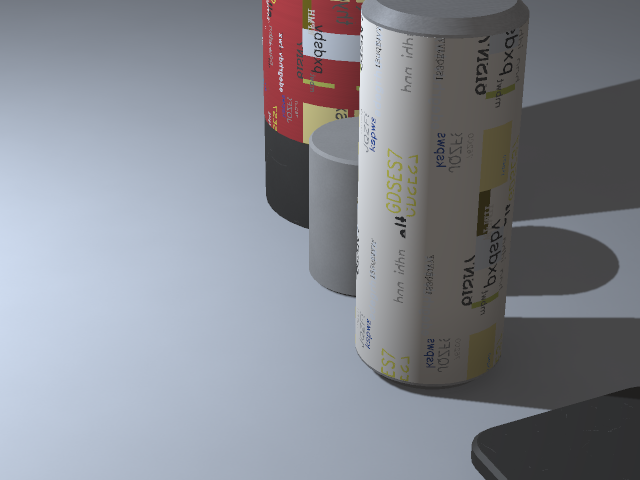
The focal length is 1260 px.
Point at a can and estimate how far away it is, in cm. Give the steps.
Pixel: (436, 185)
Edge pixels: (358, 192), (514, 195)
Size in pixels = √((514 - 358)² + (195 - 192)²) = 156 px
Actual size ≈ 5.2 cm
Distance = focal length × actual size / size in pixels = 1260 × 5.2 / 156 = 42.0 cm
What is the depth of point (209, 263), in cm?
51.9
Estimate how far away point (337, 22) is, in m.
0.498
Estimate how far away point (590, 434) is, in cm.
40.2
